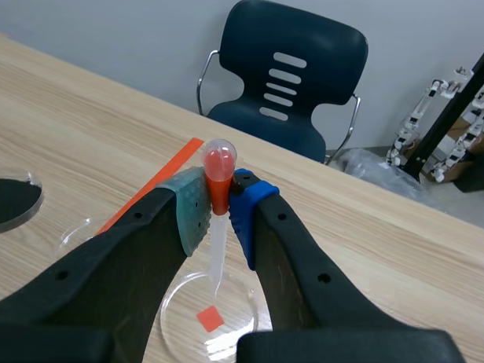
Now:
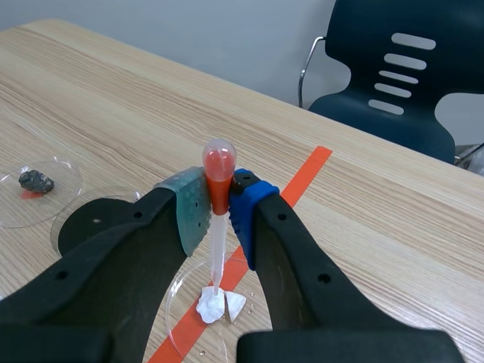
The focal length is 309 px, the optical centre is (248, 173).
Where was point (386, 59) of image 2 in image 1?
[270, 73]
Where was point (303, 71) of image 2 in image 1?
[200, 79]
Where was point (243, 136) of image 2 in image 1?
[131, 129]
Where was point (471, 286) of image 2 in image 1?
hidden
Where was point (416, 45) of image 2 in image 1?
[292, 64]
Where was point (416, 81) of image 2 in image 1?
[295, 93]
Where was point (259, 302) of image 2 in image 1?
hidden
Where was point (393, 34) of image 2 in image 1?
[274, 53]
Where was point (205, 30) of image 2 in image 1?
[107, 35]
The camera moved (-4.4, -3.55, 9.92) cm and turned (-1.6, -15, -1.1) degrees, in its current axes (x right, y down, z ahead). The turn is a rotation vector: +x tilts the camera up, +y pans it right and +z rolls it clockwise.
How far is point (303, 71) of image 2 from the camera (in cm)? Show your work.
Match in image 1: (200, 79)
Lens distortion: small
Without the rotation = (200, 79) rotated by (1.6, 15, 1.1) degrees = (283, 70)
Parallax in x = 283 - 303 = -20 px
Pixels from centre = 283 - 248 = 35 px
Depth = (focal length · move right - pixels from centre · move ahead) / parallax = (309 · (-4.4) - 35 · 9.92) / (-20) = (-1359.6 - 347.2) / (-20) = -1706.8 / (-20) = 85.3 cm
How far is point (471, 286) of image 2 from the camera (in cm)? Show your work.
Match in image 1: hidden, so can't triangulate
Depth by eye ≈ 26.9 cm
